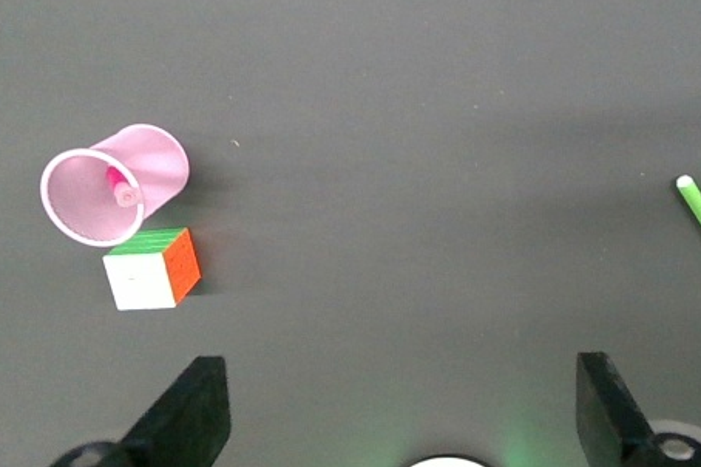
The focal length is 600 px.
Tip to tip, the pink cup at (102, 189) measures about 12.8 cm.
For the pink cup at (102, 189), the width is 8.1 cm.
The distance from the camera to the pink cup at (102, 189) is 54.1 cm.
